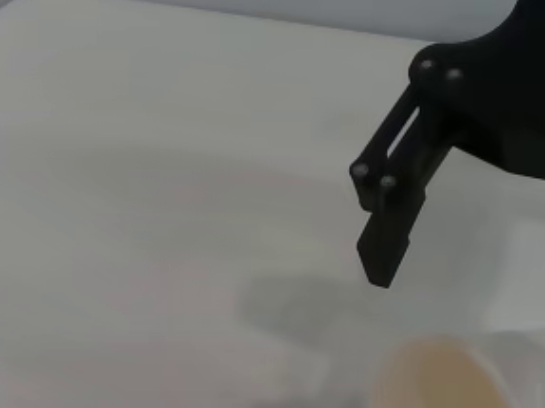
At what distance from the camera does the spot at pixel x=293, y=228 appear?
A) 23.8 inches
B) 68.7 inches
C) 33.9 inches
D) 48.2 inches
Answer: A)
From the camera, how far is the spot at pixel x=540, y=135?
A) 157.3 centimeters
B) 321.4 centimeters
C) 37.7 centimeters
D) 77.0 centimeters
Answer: C)
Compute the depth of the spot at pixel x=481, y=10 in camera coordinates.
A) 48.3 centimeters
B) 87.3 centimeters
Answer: B)
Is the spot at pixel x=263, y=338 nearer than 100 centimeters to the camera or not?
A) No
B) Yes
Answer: B)
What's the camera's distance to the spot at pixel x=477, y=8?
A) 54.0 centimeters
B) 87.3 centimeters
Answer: B)
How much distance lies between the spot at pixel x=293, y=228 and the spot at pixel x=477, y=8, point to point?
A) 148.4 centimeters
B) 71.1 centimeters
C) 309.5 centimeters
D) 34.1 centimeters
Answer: D)
